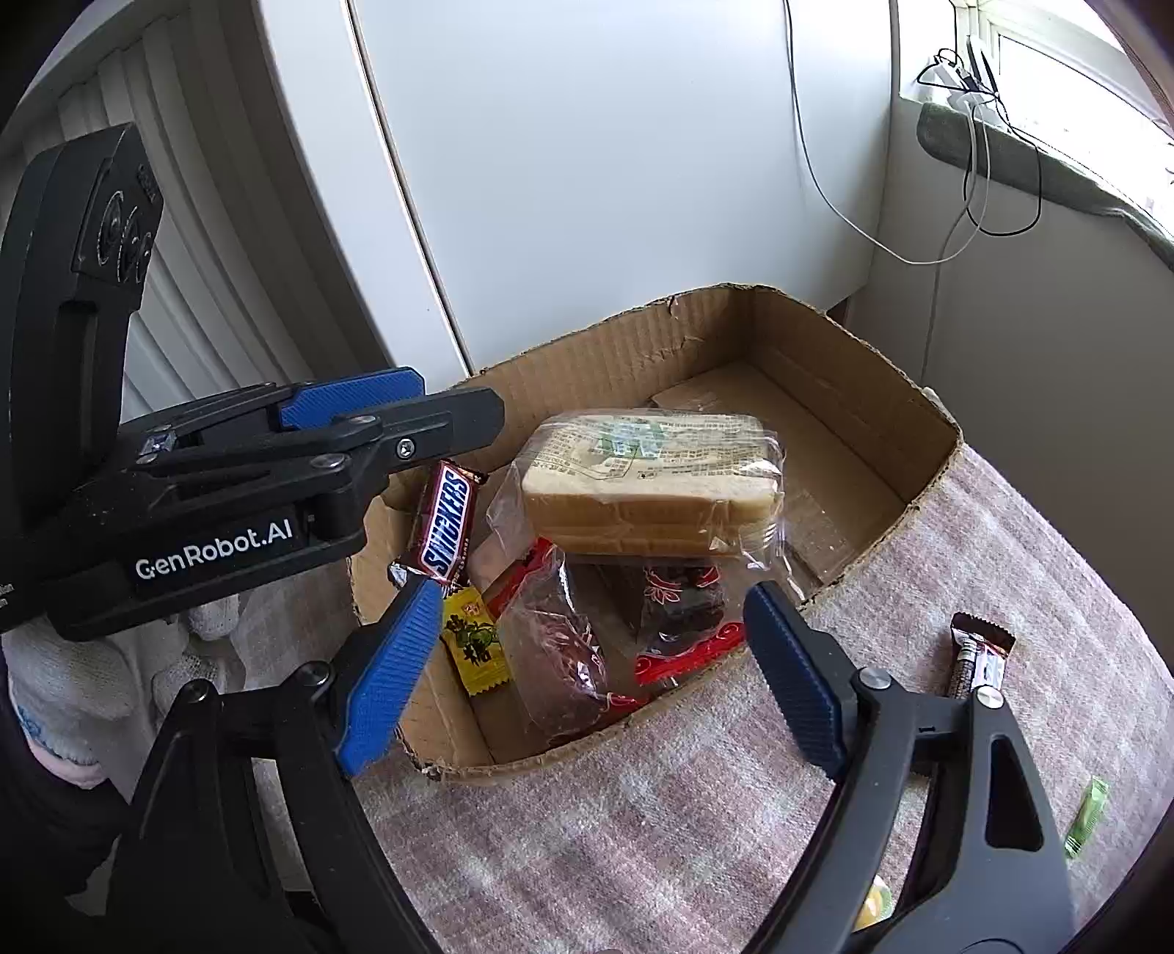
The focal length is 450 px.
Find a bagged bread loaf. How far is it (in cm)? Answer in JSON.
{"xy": [642, 481], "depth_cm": 16.7}
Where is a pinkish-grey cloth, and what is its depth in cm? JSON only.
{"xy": [666, 836], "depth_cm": 12.9}
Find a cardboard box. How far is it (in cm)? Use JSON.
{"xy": [866, 442], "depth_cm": 22.0}
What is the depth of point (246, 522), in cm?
6.0
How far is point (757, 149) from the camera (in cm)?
29.5
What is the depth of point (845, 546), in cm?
19.5
